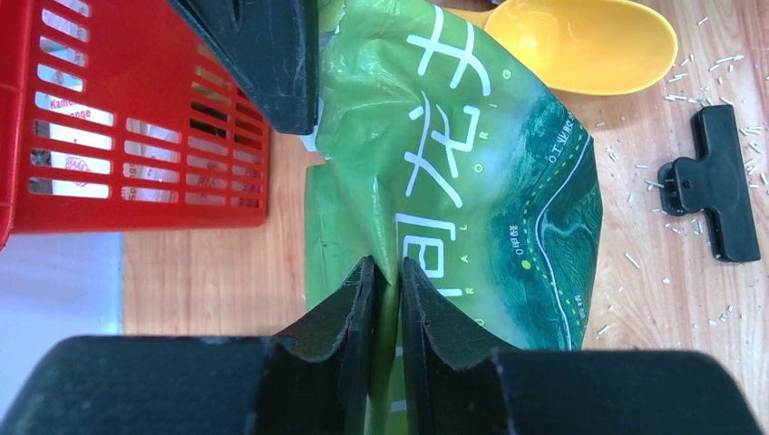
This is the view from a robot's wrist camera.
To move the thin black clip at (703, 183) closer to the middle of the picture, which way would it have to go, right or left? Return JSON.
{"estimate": "left"}

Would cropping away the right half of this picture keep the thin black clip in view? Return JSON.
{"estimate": "no"}

